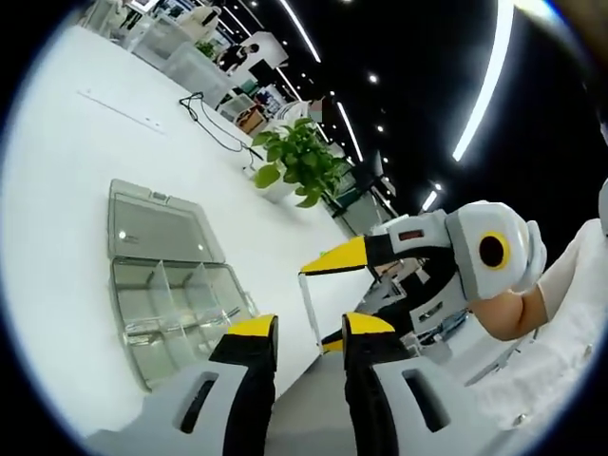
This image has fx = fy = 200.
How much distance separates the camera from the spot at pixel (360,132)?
approx. 4.86 meters
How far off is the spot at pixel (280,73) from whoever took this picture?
approx. 4.22 meters
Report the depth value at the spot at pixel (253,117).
approx. 3.86 meters
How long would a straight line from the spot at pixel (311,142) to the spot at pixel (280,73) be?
approx. 5.32 meters
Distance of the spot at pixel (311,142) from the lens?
approx. 0.64 meters
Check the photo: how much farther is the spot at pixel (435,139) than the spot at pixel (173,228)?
approx. 2.60 meters
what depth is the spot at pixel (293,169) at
approx. 0.63 meters
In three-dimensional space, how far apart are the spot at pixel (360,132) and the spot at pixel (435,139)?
approx. 2.42 meters
